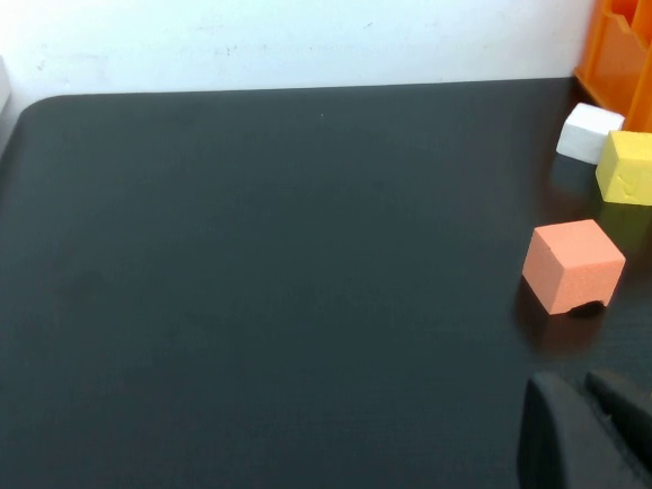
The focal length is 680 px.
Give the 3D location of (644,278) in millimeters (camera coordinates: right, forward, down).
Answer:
(192, 419, 20)

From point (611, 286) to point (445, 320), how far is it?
0.094 metres

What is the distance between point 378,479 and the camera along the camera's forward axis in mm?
310

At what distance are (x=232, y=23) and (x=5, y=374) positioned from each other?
0.341 meters

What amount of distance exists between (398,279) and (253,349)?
0.101 meters

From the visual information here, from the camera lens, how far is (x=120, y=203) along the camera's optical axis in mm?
468

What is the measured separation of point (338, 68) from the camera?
59.8 centimetres

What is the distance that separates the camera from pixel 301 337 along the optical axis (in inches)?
14.77

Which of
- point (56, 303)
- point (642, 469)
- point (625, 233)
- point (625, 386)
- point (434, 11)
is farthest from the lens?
point (434, 11)

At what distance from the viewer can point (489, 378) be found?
0.356 m

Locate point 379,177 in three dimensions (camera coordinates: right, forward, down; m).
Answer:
(0.039, 0.496, -0.048)

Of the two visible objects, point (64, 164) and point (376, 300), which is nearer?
point (376, 300)

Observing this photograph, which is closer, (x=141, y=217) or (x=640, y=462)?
(x=640, y=462)

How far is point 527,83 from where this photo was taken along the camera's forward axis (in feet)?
2.004

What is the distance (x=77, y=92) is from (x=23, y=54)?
0.166 feet

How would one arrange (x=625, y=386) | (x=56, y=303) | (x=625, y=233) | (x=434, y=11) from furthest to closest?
(x=434, y=11), (x=625, y=233), (x=56, y=303), (x=625, y=386)

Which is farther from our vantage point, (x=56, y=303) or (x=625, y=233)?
(x=625, y=233)

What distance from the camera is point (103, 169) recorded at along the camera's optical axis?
500mm

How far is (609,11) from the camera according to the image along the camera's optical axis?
548mm

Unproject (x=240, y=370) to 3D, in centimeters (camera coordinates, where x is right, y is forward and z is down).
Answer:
(-4.5, 35.6, 6.6)

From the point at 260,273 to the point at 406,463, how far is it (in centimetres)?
15.0

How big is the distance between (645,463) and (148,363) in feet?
1.005

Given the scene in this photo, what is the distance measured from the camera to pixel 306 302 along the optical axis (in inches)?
15.59
